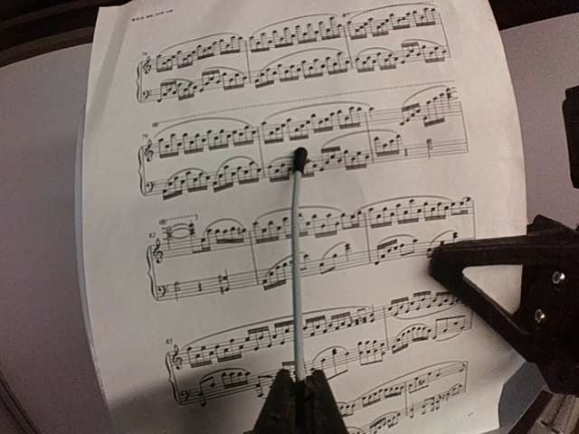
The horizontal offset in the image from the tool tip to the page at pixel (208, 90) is 4.3 centimetres to the left.
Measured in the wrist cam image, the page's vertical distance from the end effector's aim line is 9.1 centimetres up.
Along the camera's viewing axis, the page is 12.9 centimetres out.
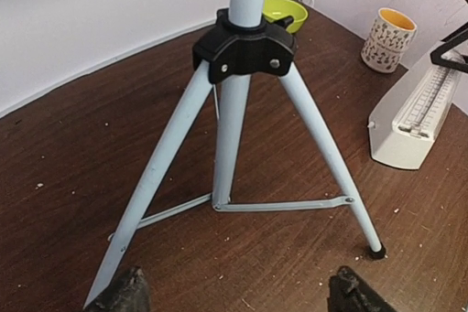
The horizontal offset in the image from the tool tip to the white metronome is 24.7 centimetres to the right.
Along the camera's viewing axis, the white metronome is 40.9 centimetres out.
